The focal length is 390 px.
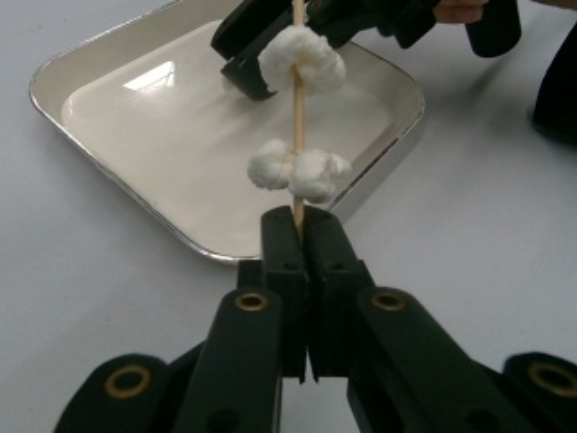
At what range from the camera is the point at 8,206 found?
15.2 centimetres

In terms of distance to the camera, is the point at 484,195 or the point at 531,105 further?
the point at 531,105

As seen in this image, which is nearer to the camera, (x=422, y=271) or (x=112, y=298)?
(x=112, y=298)

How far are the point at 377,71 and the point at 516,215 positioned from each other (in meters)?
0.101

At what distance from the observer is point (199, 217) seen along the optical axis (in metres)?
0.162

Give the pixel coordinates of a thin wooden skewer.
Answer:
(298, 109)

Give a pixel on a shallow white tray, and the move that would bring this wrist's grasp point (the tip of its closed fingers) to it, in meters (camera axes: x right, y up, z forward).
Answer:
(53,100), offset (-0.112, 0.063, 0.063)

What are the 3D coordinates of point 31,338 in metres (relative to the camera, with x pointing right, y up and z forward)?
(-0.088, -0.042, 0.126)

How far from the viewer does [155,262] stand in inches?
5.89

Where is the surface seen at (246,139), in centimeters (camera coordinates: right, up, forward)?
(-2.1, 3.7, 19.0)

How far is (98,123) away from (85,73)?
0.033 metres

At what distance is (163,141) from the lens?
0.182m

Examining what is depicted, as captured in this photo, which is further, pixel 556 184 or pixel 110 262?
pixel 556 184

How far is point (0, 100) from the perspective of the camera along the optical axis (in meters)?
0.183

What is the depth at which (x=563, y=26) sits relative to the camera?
30.6 centimetres

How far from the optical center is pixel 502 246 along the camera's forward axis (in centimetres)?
18.2

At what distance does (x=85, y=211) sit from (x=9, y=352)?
5.9 centimetres

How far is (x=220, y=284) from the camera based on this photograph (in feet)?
0.489
